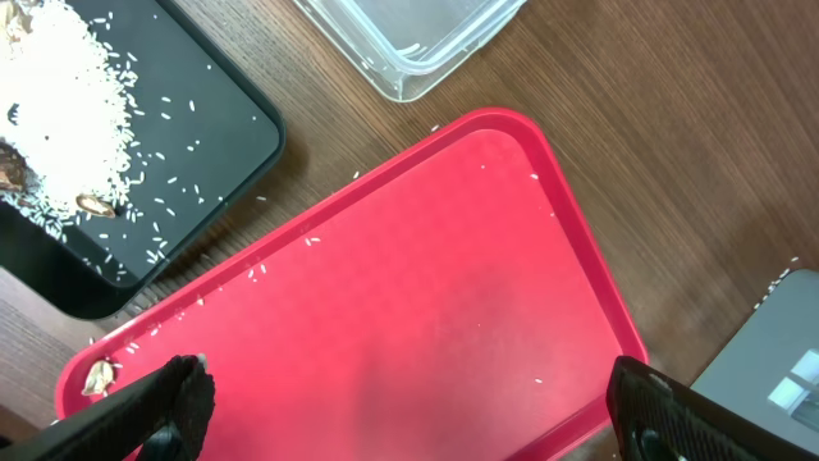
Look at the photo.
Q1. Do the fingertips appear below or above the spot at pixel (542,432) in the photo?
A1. above

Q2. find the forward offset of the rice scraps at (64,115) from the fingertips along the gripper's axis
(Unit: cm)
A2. approx. 20.9 cm

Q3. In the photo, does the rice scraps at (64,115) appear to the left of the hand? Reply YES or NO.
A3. YES

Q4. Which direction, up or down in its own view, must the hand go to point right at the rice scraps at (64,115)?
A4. up

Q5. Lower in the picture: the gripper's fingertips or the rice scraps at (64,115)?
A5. the gripper's fingertips

